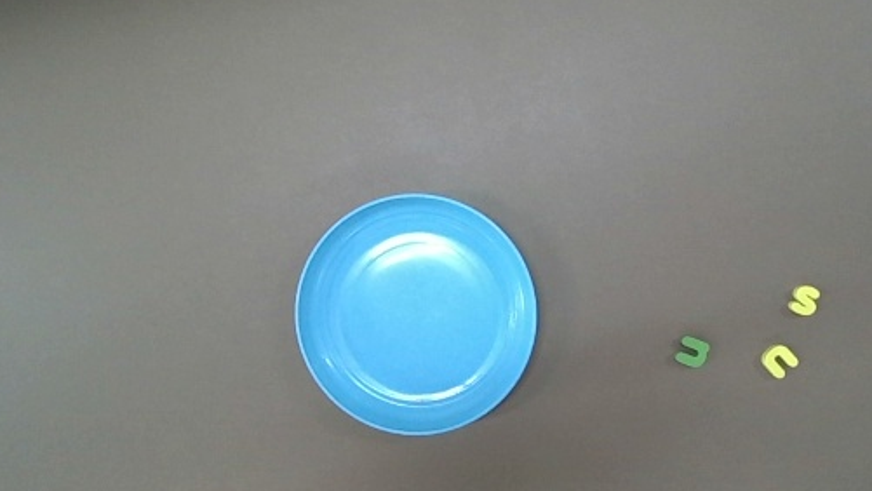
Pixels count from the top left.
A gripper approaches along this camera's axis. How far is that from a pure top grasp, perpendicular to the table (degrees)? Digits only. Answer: 6
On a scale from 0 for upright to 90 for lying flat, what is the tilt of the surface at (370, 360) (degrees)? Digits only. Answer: 86
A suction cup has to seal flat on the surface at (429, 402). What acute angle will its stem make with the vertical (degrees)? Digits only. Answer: 24
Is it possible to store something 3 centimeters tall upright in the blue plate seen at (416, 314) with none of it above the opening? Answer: No
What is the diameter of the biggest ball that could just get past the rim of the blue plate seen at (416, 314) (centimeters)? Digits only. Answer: 19
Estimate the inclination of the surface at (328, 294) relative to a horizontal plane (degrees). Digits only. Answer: 23
